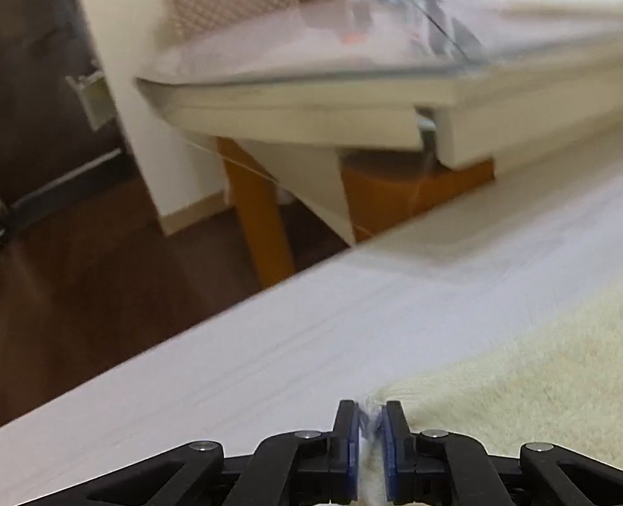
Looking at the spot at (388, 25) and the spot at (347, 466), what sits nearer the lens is the spot at (347, 466).
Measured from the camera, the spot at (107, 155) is 2.83 meters away.
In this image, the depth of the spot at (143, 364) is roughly 0.25 meters.
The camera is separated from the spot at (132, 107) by 1.58 meters.
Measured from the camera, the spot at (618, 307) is 0.19 meters away.
